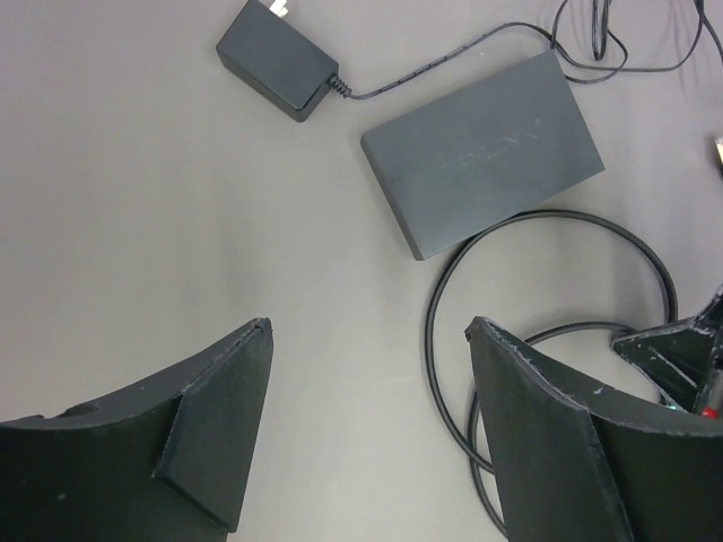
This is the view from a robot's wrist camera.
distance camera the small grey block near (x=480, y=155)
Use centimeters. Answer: 32.2 centimeters.
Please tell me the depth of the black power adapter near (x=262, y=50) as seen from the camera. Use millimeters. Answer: 294 millimeters.
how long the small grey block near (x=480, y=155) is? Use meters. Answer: 0.163 meters.
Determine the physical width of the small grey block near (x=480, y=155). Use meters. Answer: 0.099 meters.
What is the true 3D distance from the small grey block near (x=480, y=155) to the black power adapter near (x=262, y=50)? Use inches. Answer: 6.6 inches.
